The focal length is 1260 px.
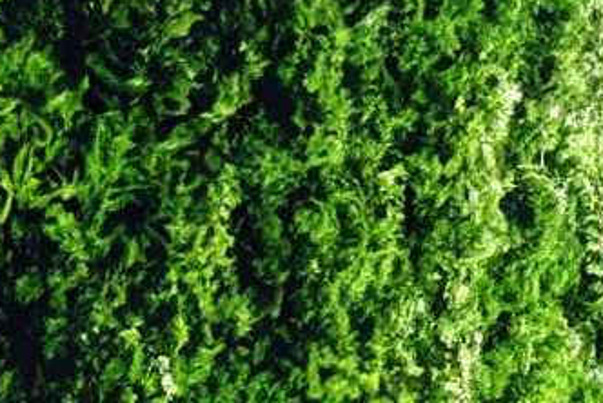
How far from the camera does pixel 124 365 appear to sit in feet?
10.8

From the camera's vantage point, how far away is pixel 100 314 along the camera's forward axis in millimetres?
3201

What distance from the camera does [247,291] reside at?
362 centimetres

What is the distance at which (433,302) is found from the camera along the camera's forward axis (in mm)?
4476

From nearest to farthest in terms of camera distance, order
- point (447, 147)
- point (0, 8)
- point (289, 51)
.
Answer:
point (0, 8) < point (289, 51) < point (447, 147)

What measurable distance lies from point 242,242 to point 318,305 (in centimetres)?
33

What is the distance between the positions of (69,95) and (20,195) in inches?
10.5

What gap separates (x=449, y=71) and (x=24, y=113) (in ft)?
5.69

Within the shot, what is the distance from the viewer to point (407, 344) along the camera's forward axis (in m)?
4.32

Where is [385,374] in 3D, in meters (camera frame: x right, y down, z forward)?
(0.28, 0.57, 4.16)

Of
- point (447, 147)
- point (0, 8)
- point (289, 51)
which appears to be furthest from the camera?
point (447, 147)

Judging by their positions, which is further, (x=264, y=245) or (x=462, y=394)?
(x=462, y=394)

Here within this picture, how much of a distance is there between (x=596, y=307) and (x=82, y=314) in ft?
12.1

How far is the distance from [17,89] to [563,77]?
2.86 m

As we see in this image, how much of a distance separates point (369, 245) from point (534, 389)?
172 cm

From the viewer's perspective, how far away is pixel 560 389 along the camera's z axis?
223 inches

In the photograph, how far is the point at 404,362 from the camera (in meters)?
4.26

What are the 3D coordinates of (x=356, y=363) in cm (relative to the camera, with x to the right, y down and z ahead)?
(17, 51, 398)

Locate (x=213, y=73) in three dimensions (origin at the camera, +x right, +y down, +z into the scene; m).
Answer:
(-0.24, -0.35, 3.43)

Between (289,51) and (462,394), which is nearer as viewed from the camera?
(289,51)

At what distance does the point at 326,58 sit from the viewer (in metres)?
3.65

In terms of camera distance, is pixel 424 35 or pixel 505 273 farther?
pixel 505 273

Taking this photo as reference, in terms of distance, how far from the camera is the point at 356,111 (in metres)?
3.93
